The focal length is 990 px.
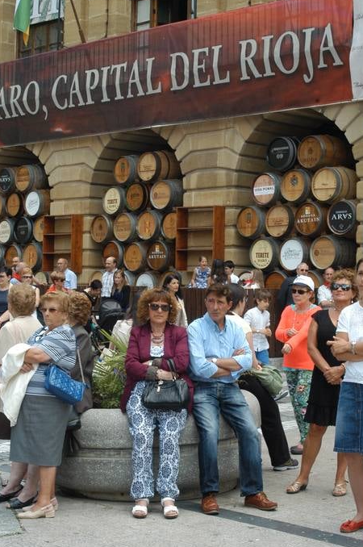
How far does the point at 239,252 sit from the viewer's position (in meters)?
21.8

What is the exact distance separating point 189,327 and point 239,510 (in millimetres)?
1374

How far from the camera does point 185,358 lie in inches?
282

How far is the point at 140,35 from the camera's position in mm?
23100

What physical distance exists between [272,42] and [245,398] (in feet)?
45.0

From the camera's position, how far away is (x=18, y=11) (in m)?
24.1

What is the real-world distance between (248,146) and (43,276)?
766 centimetres

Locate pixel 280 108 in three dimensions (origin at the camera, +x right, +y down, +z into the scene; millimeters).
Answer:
(2034, -3396, 20332)

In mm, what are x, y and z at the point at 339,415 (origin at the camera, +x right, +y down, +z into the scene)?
(1043, 942, 6533)

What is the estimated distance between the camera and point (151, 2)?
2490cm

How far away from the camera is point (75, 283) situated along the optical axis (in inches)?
932

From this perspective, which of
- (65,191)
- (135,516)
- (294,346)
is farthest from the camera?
(65,191)

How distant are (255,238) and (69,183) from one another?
645 cm

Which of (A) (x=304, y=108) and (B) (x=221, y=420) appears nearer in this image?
(B) (x=221, y=420)

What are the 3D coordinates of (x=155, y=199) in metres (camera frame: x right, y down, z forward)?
(-0.63, -1.76, 23.63)

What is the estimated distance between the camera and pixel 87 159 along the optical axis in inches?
1003

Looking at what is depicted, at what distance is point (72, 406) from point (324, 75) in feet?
44.4

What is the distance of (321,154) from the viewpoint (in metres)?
20.2

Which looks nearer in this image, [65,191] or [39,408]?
[39,408]

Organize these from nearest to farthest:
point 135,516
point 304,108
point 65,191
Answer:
point 135,516 < point 304,108 < point 65,191

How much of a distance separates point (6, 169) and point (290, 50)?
1135cm

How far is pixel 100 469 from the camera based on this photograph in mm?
7242

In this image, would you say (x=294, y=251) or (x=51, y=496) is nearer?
(x=51, y=496)
